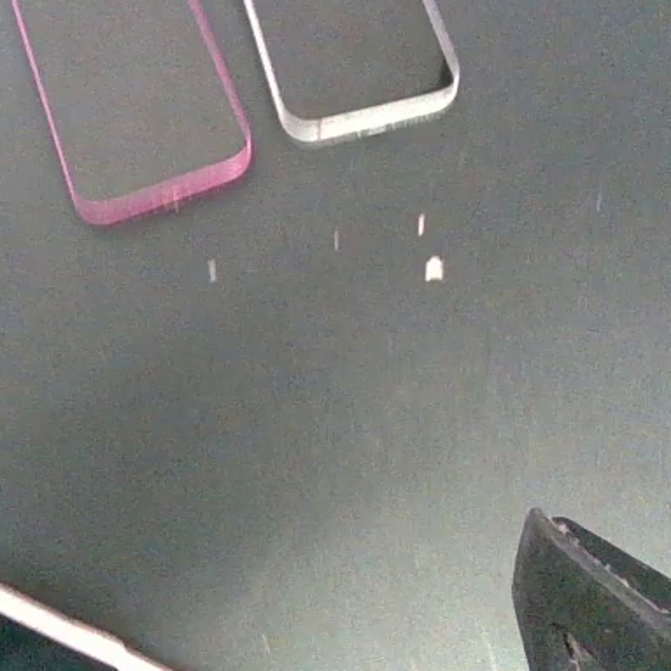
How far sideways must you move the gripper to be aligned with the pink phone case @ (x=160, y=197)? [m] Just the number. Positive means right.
-0.036

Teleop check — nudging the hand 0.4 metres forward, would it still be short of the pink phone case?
no

